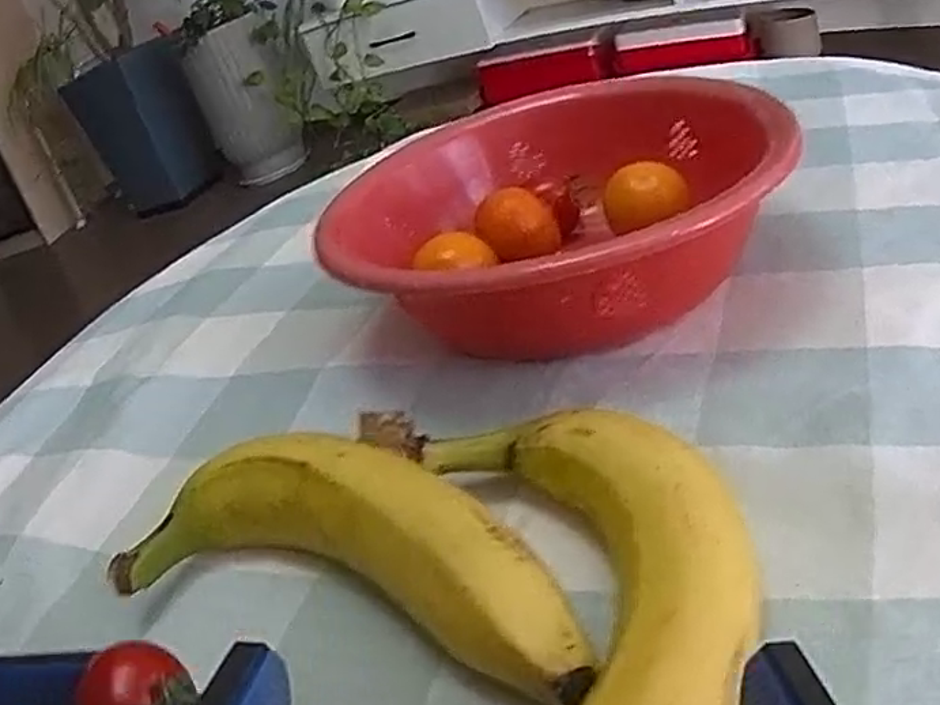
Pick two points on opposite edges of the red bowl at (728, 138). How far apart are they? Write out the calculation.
Physical span ≈ 15.5 cm
Opposite edges: (340, 280), (793, 166)
Apparent span = √((793 − 340)² + (280 − 166)²) = 467 px
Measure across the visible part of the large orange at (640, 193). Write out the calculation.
Physical span ≈ 3.5 cm
Opposite edges: (604, 208), (683, 177)
Apparent span = √((683 − 604)² + (208 − 177)²) = 85 px
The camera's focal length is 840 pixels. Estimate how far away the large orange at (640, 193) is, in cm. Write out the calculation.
Distance from the camera = focal length × physical span ÷ apparent span = 840 × 3.5 ÷ 85 = 34.6 cm
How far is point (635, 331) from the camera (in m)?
0.287
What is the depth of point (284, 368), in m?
0.355
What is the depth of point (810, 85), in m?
0.466
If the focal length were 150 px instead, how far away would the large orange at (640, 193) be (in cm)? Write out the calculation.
Distance from the camera = focal length × physical span ÷ apparent span = 150 × 3.5 ÷ 85 = 6.2 cm
